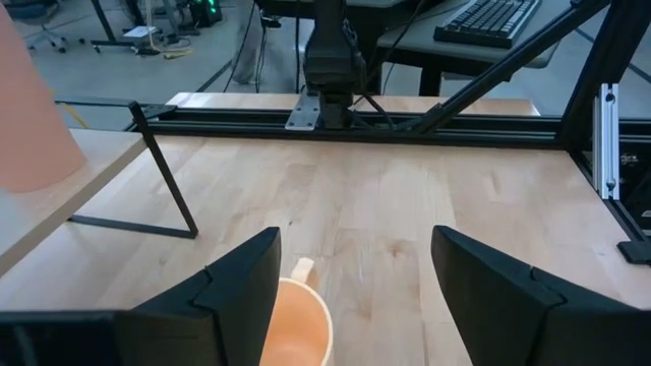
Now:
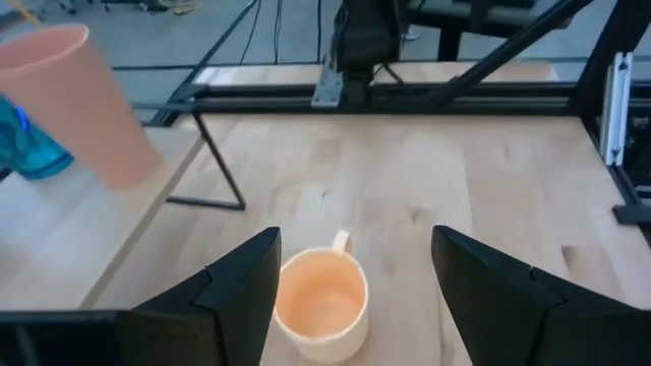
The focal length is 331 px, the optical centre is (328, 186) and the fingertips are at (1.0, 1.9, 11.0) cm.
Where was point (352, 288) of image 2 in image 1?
[315, 331]
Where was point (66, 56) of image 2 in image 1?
out of view
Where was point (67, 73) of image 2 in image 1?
out of view
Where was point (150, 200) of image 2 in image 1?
[60, 202]
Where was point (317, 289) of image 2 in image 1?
[275, 334]
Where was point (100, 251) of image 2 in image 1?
out of view
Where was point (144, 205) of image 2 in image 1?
[51, 207]
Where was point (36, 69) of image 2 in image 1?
out of view
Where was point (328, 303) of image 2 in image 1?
[286, 353]
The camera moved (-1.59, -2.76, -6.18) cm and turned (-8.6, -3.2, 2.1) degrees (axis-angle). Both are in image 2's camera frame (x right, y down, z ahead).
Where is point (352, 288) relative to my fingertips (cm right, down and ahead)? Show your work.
Same point in image 1: (315, 331)
Lens distortion: small
With the camera's turn undone = (315, 331) rotated by (8.6, 3.2, -2.1) degrees = (338, 275)
Shift in x = 338 - 352 = -14 px
Pixels from centre = 338 - 328 = 10 px
Depth = (focal length * move right - pixels from centre * move ahead) / shift = (331 * (-1.59) - 10 * (-6.18)) / (-14) = (-526.29 - (-61.8)) / (-14) = -464.49 / (-14) = 33.2 cm
Right of the camera = (x - centre x) * depth / focal length = (352 - 328) * 33.2 / 331 = 2.4 cm
Down from the camera = (y - centre y) * depth / focal length = (288 - 186) * 33.2 / 331 = 10.2 cm
Offset = (right, down, depth) - fingertips = (2.4, 10.2, 33.2) - (1.0, 1.9, 11.0) = (1.4, 8.3, 22.2) cm
Would the fingertips close on that exact spot? no
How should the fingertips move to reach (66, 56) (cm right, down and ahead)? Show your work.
Same point in image 1: out of view, so can't triangulate
Estimated depth ≈ 23.5 cm
Right of the camera ≈ -18.9 cm
Down from the camera ≈ -9.4 cm
Offset = (right, down, depth) - fingertips = (-18.9, -9.4, 23.5) - (1.0, 1.9, 11.0) = (-19.9, -11.3, 12.5) cm
Would the fingertips close on that exact spot? no
